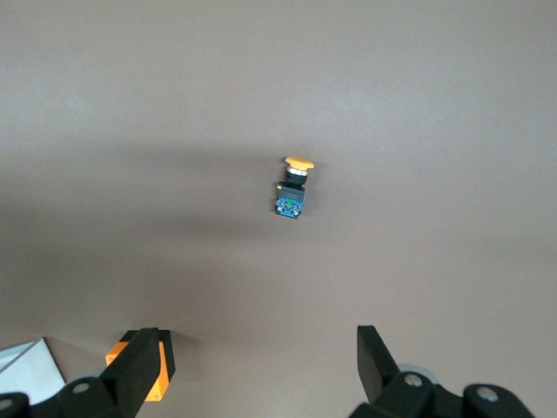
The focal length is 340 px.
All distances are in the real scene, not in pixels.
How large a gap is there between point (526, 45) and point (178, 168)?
19.03 inches

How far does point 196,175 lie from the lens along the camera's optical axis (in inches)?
18.98

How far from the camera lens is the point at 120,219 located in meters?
0.50

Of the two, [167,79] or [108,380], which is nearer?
[108,380]

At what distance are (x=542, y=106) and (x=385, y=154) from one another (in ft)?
0.69

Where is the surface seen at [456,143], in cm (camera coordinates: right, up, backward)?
(23.8, 9.1, -45.4)

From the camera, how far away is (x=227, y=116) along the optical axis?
0.46m

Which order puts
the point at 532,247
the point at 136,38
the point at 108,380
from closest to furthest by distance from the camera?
the point at 108,380
the point at 136,38
the point at 532,247

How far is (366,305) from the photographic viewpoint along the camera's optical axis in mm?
513

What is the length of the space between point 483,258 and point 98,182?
573mm

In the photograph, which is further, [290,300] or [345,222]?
[290,300]

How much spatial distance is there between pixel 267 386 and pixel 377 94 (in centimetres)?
48.2

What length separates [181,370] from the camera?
556mm

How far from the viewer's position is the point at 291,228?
1.617ft

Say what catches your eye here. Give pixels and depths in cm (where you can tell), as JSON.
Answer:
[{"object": "orange box", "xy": [159, 387]}, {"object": "button", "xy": [293, 187], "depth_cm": 45.7}]

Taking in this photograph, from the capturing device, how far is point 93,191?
19.47 inches

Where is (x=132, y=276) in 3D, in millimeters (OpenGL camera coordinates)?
(-230, -103, -522)

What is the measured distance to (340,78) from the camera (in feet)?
1.45
